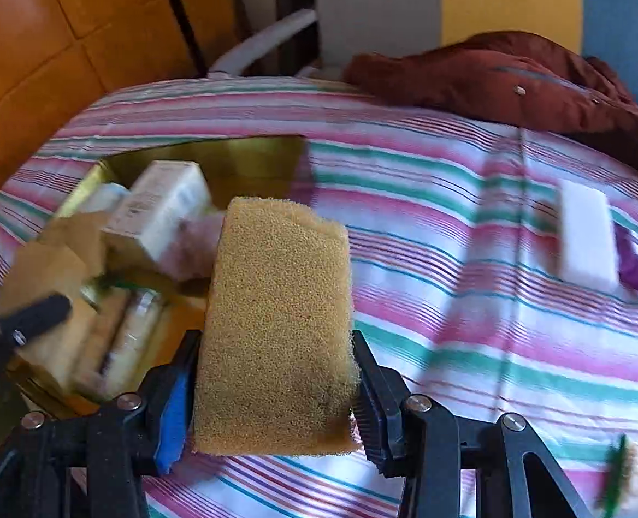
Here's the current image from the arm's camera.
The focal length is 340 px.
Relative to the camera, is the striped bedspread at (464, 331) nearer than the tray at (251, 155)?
Yes.

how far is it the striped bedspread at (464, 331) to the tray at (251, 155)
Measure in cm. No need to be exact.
The distance is about 24cm.

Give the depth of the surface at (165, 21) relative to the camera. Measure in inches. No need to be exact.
The camera is 33in from the surface at (165, 21).

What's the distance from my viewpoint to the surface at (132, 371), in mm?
211mm or so.

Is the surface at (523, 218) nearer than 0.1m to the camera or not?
No.

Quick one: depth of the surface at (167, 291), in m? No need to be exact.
The surface at (167, 291) sits about 0.26m away.

